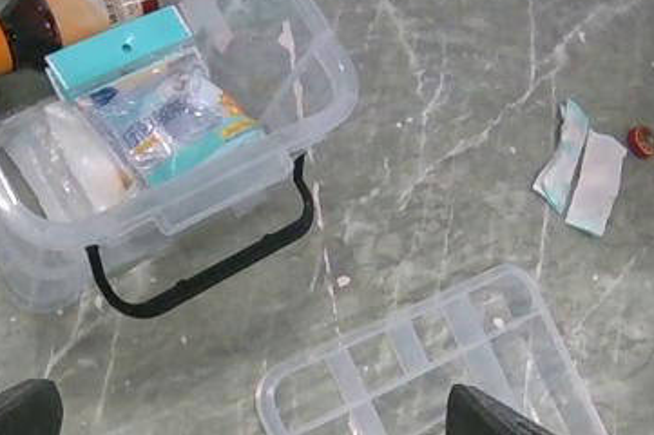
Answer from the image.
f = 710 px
[request] If the lid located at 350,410's image x-coordinate (increasing rightward) were mistakenly reported using the brown bottle located at 46,17's, would the value be too small or too large?
Options: too large | too small
[reply] too small
[request] If this photo were printed on thin paper and viewed from the printed side, on which side would the brown bottle located at 46,17 be: right or left?
Options: right | left
[reply] left
